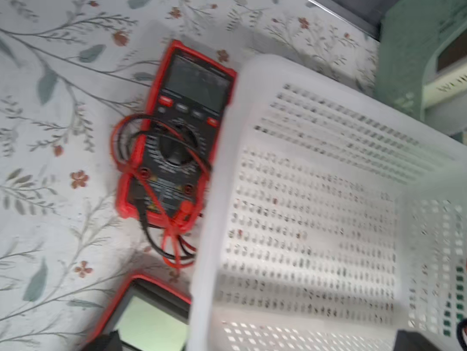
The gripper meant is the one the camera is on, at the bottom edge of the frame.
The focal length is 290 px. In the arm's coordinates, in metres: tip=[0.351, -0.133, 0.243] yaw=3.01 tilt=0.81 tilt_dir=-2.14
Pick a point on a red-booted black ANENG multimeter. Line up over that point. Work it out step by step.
Red-booted black ANENG multimeter: at (146, 311)
Where the gripper would land: (166, 291)
Error right in the image ≈ -0.017 m
Error up in the image ≈ -0.014 m
Image right, in the arm's axes = (cos(yaw), sin(yaw)) = (cos(3.01), sin(3.01)) = (-0.991, 0.131)
Image up, in the arm's axes = (-sin(yaw), cos(yaw)) = (-0.131, -0.991)
Move = error right × image right + error up × image up = -0.017 × (-0.991, 0.131) + (-0.014) × (-0.131, -0.991) = (0.019, 0.012) m
Goal = tip + move = (0.351, -0.133) + (0.019, 0.012) = (0.370, -0.121) m
Length of the move = √(0.019² + 0.012²) = 0.022 m
Lined up to begin with (within 0.02 m)? 0.022 ≥ 0.02, so no
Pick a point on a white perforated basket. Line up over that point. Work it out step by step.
White perforated basket: at (348, 196)
Where the gripper would land: (166, 291)
Error right in the image ≈ 0.238 m
Error up in the image ≈ 0.107 m
Image right, in the arm's axes = (cos(yaw), sin(yaw)) = (cos(3.01), sin(3.01)) = (-0.991, 0.131)
Image up, in the arm's axes = (-sin(yaw), cos(yaw)) = (-0.131, -0.991)
Move = error right × image right + error up × image up = 0.238 × (-0.991, 0.131) + 0.107 × (-0.131, -0.991) = (-0.250, -0.075) m
Goal = tip + move = (0.351, -0.133) + (-0.250, -0.075) = (0.101, -0.208) m
Length of the move = √((-0.250)² + (-0.075)²) = 0.261 m
Lined up to begin with (within 0.02 m)? 0.261 ≥ 0.02, so no
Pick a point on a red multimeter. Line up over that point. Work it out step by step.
Red multimeter: at (189, 96)
Where the gripper would land: (166, 291)
Error right in the image ≈ 0.006 m
Error up in the image ≈ 0.173 m
Image right, in the arm's axes = (cos(yaw), sin(yaw)) = (cos(3.01), sin(3.01)) = (-0.991, 0.131)
Image up, in the arm's axes = (-sin(yaw), cos(yaw)) = (-0.131, -0.991)
Move = error right × image right + error up × image up = 0.006 × (-0.991, 0.131) + 0.173 × (-0.131, -0.991) = (-0.029, -0.171) m
Goal = tip + move = (0.351, -0.133) + (-0.029, -0.171) = (0.322, -0.304) m
Length of the move = √((-0.029)² + (-0.171)²) = 0.173 m
Lined up to begin with (within 0.02 m)? 0.173 ≥ 0.02, so no
